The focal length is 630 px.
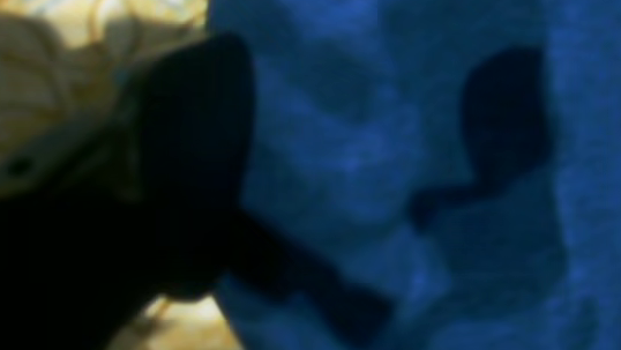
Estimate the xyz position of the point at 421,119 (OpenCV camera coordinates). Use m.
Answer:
(0.022, -0.011, 0.125)

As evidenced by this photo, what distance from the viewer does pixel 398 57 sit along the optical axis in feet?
0.410

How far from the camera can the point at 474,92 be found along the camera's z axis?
12.8 cm

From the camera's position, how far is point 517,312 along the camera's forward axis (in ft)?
0.455

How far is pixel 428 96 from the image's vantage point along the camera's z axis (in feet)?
0.411

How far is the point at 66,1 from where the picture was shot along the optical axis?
115mm

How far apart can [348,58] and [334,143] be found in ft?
0.056

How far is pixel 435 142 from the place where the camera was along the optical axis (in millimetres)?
125

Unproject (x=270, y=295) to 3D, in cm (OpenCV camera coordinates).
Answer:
(-0.7, 2.3, 12.8)

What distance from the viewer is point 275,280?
0.127 m

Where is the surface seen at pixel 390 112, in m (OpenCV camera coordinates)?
(0.016, -0.012, 0.125)

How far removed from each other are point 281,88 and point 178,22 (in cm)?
2.1

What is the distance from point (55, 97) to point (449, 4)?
0.242ft

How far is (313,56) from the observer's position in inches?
4.81

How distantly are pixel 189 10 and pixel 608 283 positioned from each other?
11.1 centimetres

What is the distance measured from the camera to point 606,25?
134 millimetres
